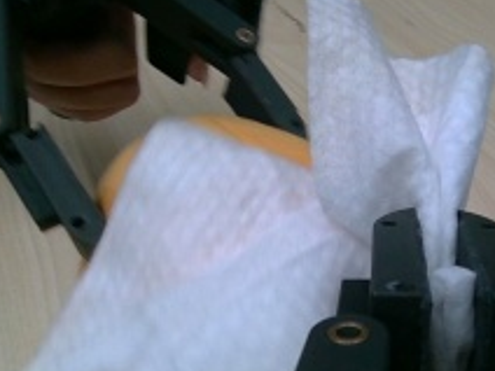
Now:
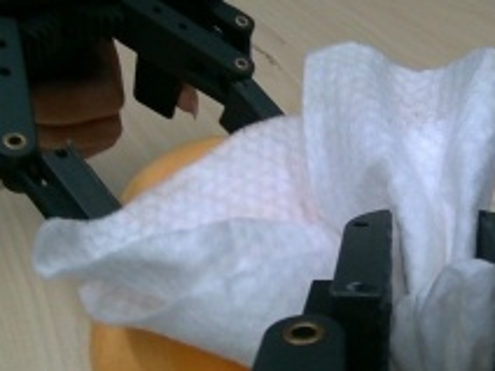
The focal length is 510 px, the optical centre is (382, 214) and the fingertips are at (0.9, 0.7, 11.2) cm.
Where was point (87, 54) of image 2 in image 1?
[99, 12]
